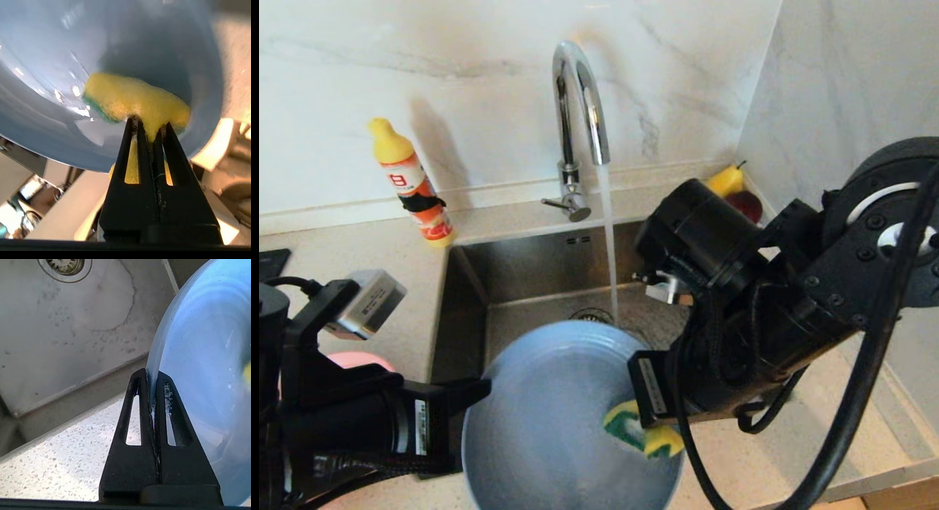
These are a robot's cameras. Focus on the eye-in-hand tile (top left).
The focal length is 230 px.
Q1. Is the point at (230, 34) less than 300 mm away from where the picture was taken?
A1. yes

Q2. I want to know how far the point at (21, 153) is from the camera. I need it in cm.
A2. 48.9 cm

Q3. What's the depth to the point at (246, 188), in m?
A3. 1.057 m

